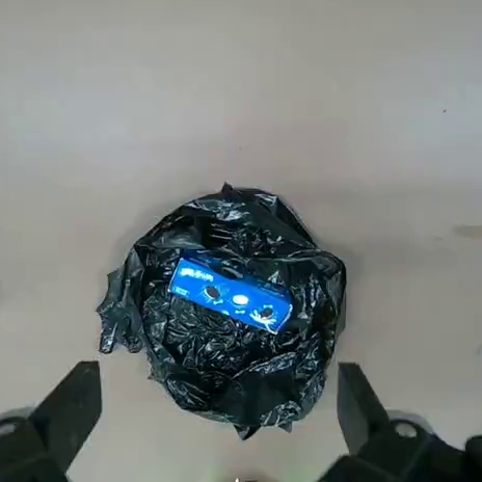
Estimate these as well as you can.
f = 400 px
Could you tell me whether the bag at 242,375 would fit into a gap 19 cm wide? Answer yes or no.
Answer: no
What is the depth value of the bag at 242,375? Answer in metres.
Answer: 0.646 m
